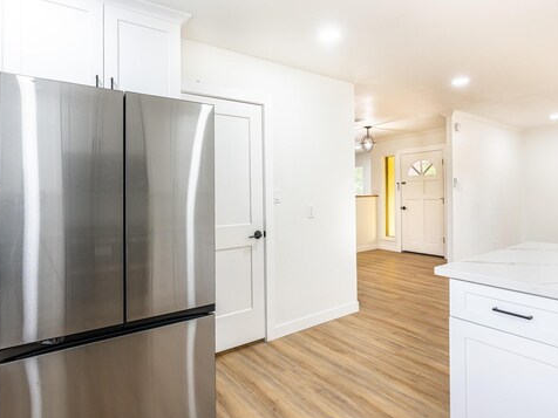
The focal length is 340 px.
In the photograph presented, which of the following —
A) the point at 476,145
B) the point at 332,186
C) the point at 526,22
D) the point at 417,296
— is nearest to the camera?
the point at 526,22

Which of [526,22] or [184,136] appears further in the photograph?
[526,22]

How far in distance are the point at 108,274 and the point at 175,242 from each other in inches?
12.1

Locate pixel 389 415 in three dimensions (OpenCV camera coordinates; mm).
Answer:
(620, 1149, 1941)

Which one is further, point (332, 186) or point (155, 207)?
point (332, 186)

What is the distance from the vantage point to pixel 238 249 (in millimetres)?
2742

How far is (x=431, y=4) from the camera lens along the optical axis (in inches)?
78.9

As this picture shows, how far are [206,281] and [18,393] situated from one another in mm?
820

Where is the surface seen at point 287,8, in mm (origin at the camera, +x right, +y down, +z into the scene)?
(55, -1250, 2051)

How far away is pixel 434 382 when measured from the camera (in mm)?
2247

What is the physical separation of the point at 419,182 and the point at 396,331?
414cm

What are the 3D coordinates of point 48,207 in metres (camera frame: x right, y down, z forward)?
(-0.91, -0.01, 1.35)

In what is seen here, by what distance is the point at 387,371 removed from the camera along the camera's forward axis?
94.2 inches

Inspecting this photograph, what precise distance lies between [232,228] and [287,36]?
150cm

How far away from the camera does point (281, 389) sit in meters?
2.21

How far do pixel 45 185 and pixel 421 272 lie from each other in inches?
198

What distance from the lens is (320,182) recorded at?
3237 millimetres

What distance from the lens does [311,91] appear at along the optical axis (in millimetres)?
3154

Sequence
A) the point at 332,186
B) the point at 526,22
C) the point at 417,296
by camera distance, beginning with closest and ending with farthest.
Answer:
the point at 526,22 → the point at 332,186 → the point at 417,296

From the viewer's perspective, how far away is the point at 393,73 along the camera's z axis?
10.5 feet

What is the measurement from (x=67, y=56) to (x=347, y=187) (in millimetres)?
2558

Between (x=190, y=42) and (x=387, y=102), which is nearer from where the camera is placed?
(x=190, y=42)

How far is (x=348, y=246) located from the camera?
3.49 meters
